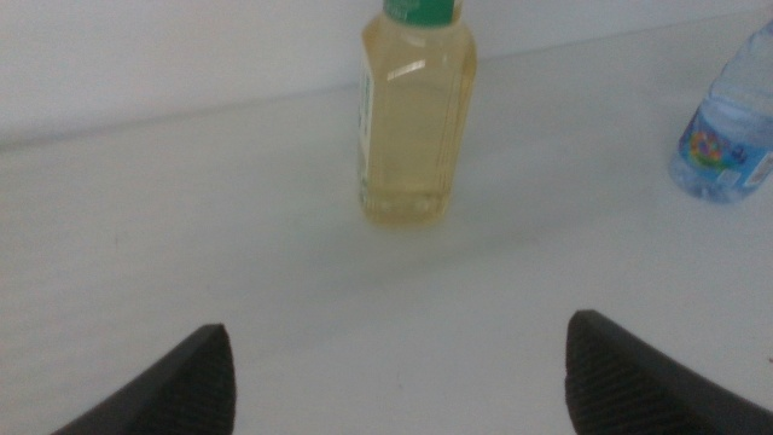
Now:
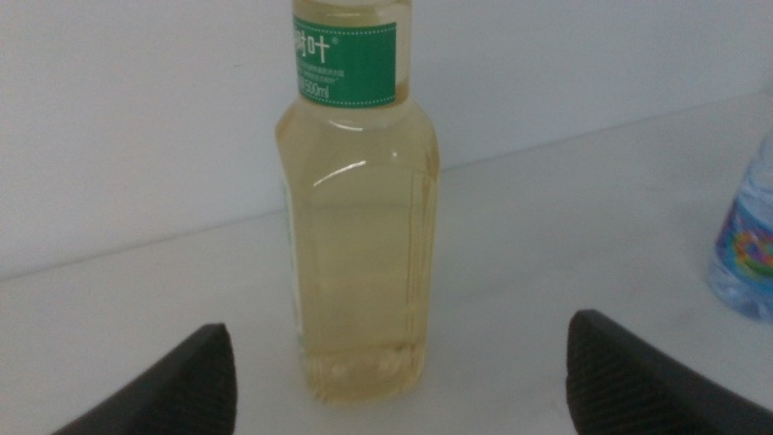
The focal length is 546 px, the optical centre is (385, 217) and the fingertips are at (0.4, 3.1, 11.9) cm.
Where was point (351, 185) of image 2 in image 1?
[412, 80]
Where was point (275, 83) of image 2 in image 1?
out of view
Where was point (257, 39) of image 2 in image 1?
out of view
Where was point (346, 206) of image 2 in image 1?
[407, 94]
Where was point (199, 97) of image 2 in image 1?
out of view
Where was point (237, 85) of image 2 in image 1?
out of view
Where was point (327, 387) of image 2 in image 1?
[379, 215]
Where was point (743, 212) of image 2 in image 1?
[701, 116]
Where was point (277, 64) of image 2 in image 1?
out of view
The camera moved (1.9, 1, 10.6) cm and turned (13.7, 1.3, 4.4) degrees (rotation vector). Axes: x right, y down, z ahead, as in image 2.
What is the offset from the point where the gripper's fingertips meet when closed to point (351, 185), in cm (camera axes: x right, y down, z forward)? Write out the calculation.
Same point in image 1: (412, 80)
Lens distortion: small
Without the rotation = (412, 80) rotated by (-13.7, -1.3, -4.4) degrees = (394, 212)
Disparity in x = 394 − 351 = 43 px
Pixels from centre = 394 − 385 = 9 px
Depth = (focal length × move right − pixels from centre × move ahead) / disparity = (546 × 1.9 − 9 × 10.6) / 43 = (1037.4 − 95.4) / 43 = 942 / 43 = 21.9 cm
Right of the camera = (x − centre x) × depth / focal length = (351 − 385) × 21.9 / 546 = -1.4 cm
Down from the camera = (y − centre y) × depth / focal length = (185 − 217) × 21.9 / 546 = -1.3 cm
Offset = (right, down, depth) − fingertips = (-1.4, -1.3, 21.9) − (0.4, 3.1, 11.9) = (-1.8, -4.4, 10.0) cm
Between the fingers? no
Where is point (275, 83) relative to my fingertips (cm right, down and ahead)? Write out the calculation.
Same point in image 1: out of view, so can't triangulate
Depth by eye ≈ 34.6 cm
Right of the camera = (x − centre x) × depth / focal length = (275 − 385) × 34.6 / 546 = -7.0 cm
Down from the camera = (y − centre y) × depth / focal length = (83 − 217) × 34.6 / 546 = -8.5 cm
Offset = (right, down, depth) − fingertips = (-7.0, -8.5, 34.6) − (0.4, 3.1, 11.9) = (-7.4, -11.6, 22.7) cm
Between the fingers? no
